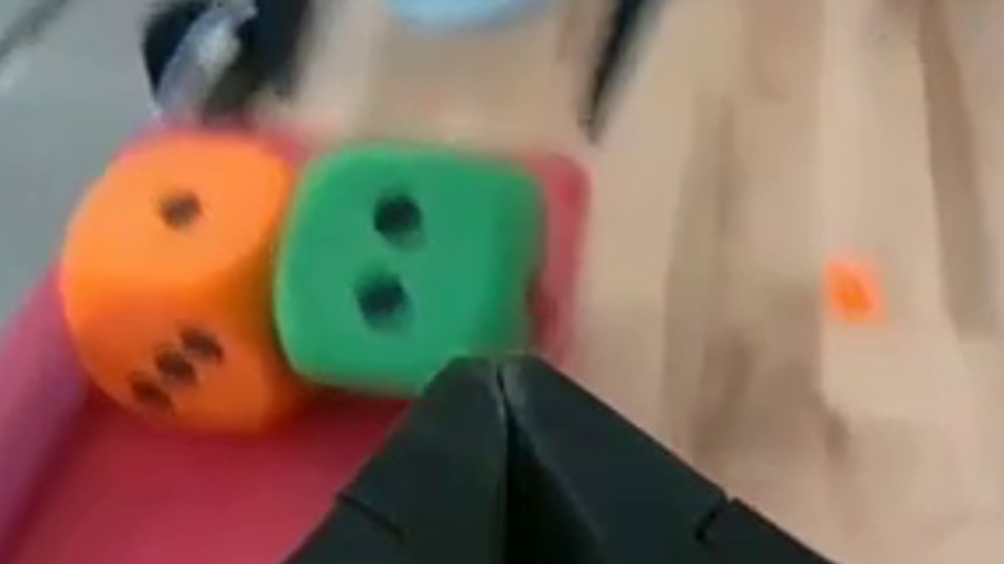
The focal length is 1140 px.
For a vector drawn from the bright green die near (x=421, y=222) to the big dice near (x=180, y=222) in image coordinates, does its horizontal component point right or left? left
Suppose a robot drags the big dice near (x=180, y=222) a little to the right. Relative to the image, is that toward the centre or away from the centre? toward the centre
